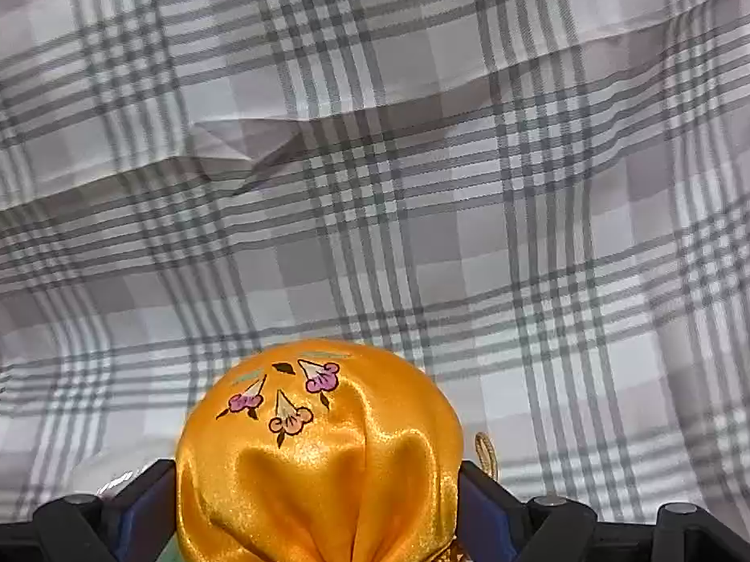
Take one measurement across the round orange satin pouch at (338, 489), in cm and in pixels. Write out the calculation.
Physical span ≈ 5.9 cm
Edge pixels: (175, 485), (457, 492)
Span in pixels = sqrt((457 - 175)^2 + (492 - 485)^2) = 282 px
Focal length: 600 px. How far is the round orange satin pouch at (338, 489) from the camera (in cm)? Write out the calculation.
Distance = focal length * physical span / span in pixels = 600 * 5.9 / 282 = 12.6 cm
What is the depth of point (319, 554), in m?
0.11
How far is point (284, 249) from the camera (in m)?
0.31
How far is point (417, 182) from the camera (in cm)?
28.4
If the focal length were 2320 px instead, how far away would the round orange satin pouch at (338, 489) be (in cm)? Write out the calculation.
Distance = focal length * physical span / span in pixels = 2320 * 5.9 / 282 = 48.5 cm
